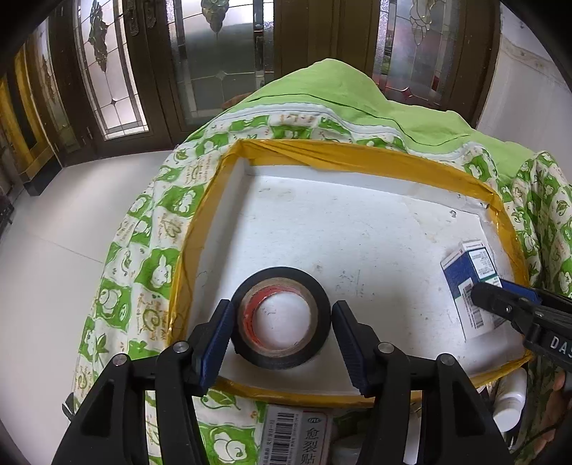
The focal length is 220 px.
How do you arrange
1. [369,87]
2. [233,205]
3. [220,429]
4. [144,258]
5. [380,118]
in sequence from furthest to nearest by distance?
[369,87] > [380,118] > [233,205] > [144,258] > [220,429]

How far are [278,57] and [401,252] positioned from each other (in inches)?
37.51

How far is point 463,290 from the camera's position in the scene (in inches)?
5.32

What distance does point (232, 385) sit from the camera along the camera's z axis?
0.09 meters

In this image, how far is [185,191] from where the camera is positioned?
196 mm

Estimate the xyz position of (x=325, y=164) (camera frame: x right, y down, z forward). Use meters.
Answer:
(0.039, -0.075, 0.190)

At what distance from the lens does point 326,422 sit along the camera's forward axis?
0.08 metres

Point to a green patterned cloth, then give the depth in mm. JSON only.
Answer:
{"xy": [150, 250], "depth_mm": 154}

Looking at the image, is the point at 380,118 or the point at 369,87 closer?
the point at 380,118

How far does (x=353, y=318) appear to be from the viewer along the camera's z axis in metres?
0.10

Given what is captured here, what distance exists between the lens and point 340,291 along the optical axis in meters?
0.15

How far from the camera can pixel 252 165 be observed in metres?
0.20

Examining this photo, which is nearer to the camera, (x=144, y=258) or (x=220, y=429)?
(x=220, y=429)

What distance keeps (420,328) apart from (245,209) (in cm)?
17.6

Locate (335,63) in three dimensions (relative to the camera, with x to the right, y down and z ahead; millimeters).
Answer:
(84, -290, 249)

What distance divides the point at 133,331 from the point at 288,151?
19.1 cm

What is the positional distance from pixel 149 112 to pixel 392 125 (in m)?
1.32

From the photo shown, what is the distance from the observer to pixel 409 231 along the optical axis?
0.18 metres

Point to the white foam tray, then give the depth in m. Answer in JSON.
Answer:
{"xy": [357, 214], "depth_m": 0.188}
